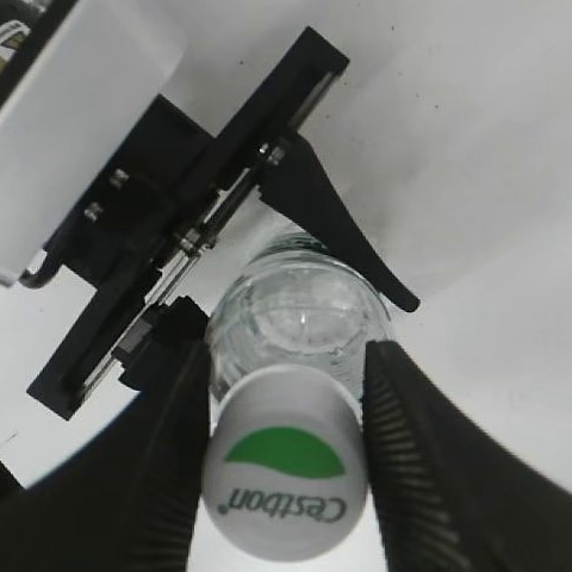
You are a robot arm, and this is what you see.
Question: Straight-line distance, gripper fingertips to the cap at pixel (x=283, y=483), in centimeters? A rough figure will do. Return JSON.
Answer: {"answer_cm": 2}

